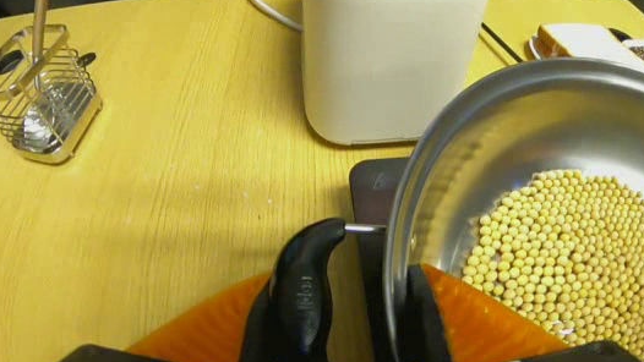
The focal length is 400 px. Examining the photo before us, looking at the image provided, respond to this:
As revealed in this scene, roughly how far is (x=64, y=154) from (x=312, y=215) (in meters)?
0.238

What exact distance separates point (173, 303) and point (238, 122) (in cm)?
18.9

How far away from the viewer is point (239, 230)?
292 mm

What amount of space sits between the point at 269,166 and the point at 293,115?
0.064 m

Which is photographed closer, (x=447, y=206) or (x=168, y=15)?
(x=447, y=206)

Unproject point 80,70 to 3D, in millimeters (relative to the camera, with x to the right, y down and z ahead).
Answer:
(-233, -104, 313)

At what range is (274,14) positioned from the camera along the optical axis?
1.460ft

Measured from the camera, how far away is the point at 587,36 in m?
0.339

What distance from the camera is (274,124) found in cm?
35.0

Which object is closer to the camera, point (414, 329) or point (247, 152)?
point (414, 329)

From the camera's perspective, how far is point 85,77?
328mm

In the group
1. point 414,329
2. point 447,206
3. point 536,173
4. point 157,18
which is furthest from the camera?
point 157,18

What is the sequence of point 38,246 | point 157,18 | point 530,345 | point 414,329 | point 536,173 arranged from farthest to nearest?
point 157,18 > point 38,246 > point 536,173 > point 414,329 > point 530,345

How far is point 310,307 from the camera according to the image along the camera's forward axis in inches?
5.06

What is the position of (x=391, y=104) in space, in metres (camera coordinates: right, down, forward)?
(0.050, -0.063, 0.282)

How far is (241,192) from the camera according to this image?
0.310 m

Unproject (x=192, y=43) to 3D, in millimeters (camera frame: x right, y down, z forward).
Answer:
(-155, -175, 422)

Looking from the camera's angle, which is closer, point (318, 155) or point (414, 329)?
point (414, 329)

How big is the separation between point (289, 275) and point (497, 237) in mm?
136

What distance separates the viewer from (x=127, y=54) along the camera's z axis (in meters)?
0.412

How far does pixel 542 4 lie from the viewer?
0.459m

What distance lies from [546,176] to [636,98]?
0.089 metres

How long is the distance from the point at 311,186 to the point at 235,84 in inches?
5.94
